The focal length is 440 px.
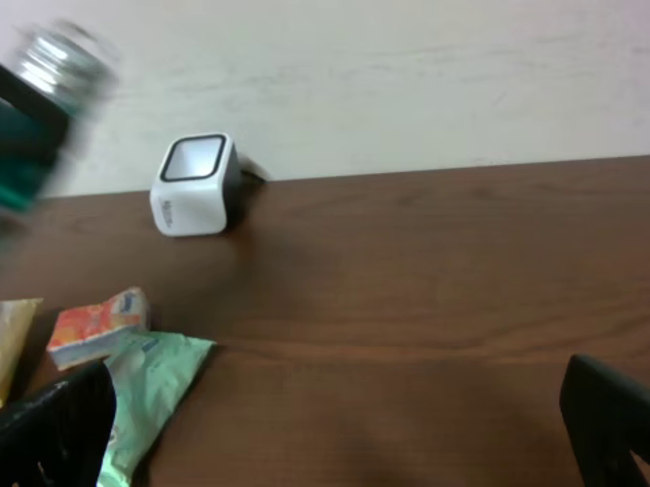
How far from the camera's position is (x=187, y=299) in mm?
407

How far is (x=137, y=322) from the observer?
34.8 centimetres

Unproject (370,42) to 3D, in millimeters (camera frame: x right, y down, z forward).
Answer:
(52, -231, 502)

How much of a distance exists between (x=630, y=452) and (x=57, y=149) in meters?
0.202

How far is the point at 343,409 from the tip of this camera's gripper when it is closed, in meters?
0.200

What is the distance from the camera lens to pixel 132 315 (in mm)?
350

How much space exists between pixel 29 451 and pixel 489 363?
0.276 meters

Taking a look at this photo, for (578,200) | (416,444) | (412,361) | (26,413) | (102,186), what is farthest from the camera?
(102,186)

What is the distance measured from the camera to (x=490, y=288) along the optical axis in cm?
35.6

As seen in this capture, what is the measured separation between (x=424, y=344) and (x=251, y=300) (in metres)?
0.157

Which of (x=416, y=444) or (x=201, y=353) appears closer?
(x=416, y=444)

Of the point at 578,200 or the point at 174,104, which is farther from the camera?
the point at 174,104

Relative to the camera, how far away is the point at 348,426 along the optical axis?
0.269 metres

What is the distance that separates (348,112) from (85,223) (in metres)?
0.374

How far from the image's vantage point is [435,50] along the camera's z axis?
19.55 inches

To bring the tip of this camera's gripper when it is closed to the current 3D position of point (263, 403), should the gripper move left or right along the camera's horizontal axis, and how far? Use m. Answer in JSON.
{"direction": "left", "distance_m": 0.042}

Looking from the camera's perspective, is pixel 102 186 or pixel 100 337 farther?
pixel 102 186

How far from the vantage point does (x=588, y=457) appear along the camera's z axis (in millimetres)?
83

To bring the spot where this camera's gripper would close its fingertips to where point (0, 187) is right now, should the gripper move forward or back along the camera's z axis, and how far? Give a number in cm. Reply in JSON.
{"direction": "forward", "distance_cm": 6.9}

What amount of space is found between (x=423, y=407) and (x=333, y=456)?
0.205 ft

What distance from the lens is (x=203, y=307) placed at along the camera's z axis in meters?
0.391

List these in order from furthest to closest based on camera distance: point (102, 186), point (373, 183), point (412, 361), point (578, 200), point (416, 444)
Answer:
1. point (102, 186)
2. point (373, 183)
3. point (578, 200)
4. point (412, 361)
5. point (416, 444)

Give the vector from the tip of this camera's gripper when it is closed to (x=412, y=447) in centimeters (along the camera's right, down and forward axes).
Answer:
(4.9, 8.3, 15.6)

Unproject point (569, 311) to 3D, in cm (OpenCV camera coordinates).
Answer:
(18.2, 5.1, 32.3)

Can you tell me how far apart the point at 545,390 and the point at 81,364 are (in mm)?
331

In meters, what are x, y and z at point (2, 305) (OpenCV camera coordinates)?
(-0.264, 0.050, 0.361)

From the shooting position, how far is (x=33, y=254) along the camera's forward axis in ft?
1.737
